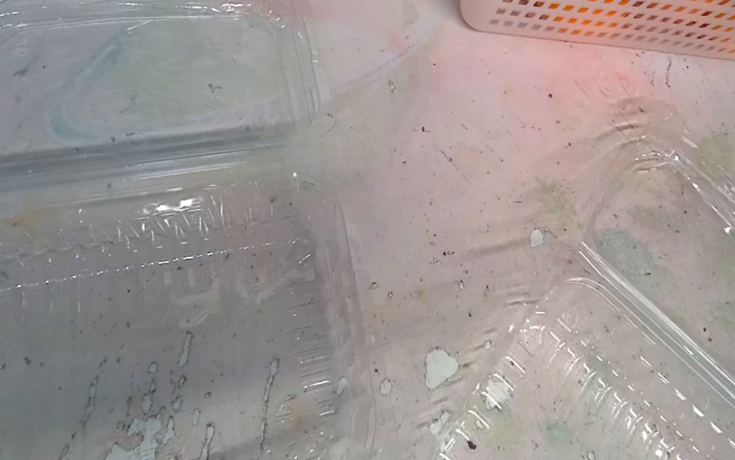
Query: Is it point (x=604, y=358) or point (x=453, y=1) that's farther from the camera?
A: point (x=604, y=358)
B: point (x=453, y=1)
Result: B
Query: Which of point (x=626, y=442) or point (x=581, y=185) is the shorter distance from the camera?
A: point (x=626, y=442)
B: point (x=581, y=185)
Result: A
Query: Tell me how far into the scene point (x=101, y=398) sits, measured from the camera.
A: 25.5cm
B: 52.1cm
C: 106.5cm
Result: A
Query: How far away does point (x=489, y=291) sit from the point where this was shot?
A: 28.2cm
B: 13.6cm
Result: A
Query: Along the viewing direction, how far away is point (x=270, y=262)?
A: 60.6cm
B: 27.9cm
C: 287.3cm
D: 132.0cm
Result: B
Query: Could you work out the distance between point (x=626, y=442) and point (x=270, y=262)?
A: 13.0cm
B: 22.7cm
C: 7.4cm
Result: B
